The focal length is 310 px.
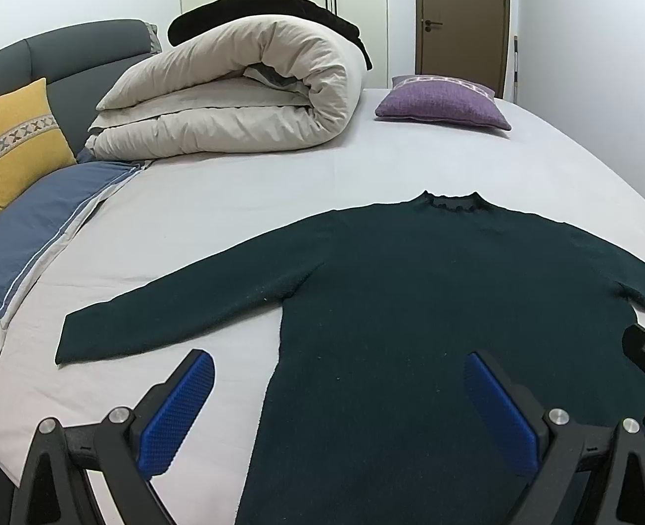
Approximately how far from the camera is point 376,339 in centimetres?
29.1

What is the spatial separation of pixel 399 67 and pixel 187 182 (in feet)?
7.873

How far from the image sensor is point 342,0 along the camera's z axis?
5.553 feet

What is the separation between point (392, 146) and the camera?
26.77 inches

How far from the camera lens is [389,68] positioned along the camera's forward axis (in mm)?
2158

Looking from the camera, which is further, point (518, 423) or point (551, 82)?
point (551, 82)

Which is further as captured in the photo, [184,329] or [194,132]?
[194,132]

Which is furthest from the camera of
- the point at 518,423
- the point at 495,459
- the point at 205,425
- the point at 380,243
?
the point at 380,243

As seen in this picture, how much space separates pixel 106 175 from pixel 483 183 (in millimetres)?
964

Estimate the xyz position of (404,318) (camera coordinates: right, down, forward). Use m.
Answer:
(0.086, 0.059, 0.306)

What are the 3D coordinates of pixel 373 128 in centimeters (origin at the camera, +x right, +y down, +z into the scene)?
(14.3, -38.2, 79.3)

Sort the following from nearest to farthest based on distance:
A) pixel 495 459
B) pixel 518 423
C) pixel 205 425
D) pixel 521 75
pixel 518 423 → pixel 495 459 → pixel 205 425 → pixel 521 75

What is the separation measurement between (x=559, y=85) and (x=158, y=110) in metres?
2.450

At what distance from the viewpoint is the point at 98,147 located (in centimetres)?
73.6

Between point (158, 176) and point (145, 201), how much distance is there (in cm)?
14.0

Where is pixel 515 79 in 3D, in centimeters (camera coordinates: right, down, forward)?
(181.0, -174.1, 204.7)

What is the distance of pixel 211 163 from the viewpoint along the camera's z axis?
0.695 meters

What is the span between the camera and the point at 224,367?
0.287 m

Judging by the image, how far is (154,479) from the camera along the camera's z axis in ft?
0.632

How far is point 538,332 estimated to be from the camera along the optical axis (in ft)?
0.870

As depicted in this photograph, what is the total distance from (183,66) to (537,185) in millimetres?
902

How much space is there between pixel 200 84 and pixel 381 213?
63.6cm

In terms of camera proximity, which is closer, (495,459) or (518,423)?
(518,423)
